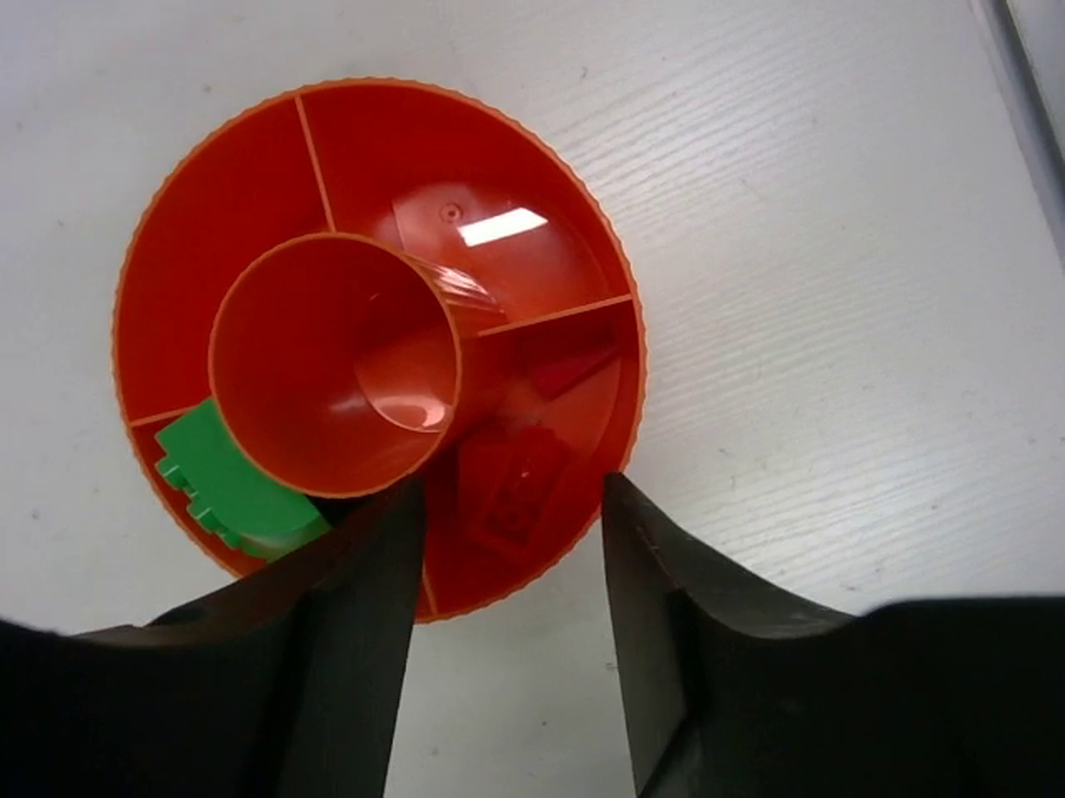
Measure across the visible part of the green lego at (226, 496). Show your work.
True span: about 1.9 cm
Edges: (199, 523), (255, 468)
Span in the image = sqrt((255 - 199)^2 + (523 - 468)^2) = 78 px
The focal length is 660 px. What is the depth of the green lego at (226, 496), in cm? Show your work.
Depth = focal length * true span / span in the image = 660 * 1.9 / 78 = 16.1 cm
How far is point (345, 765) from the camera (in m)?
0.09
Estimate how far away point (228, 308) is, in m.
0.15
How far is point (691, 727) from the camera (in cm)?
6.2
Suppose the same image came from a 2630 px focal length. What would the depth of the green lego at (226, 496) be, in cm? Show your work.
Depth = focal length * true span / span in the image = 2630 * 1.9 / 78 = 64.1 cm
